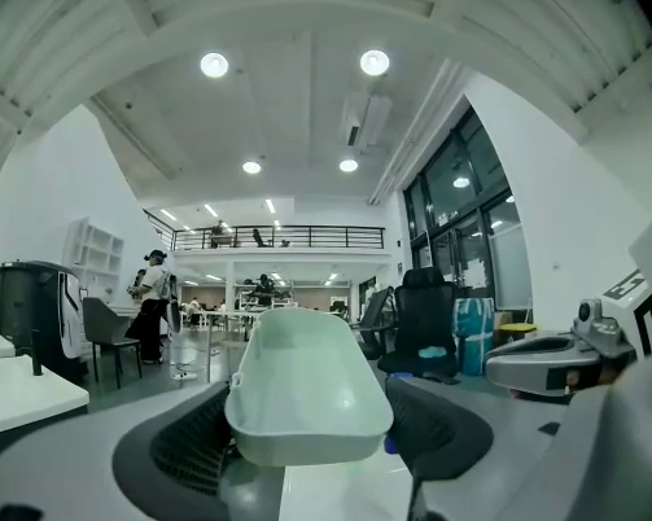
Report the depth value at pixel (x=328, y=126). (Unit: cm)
Pixel (x=328, y=126) has a depth from the camera of 465.4 centimeters.
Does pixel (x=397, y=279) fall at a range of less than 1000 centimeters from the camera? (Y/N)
Y
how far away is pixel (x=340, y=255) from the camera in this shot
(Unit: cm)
Pixel (x=340, y=255) is at a depth of 589.1 centimeters.
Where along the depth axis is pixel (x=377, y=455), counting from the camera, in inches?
Pixel (x=377, y=455) lies at roughly 11.0 inches from the camera.
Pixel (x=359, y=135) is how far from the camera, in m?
Along the camera's viewing axis, pixel (x=359, y=135) is 4.738 meters out.
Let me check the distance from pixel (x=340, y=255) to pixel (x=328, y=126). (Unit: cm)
The distance of pixel (x=340, y=255) from pixel (x=328, y=126) is about 356.0 centimeters.
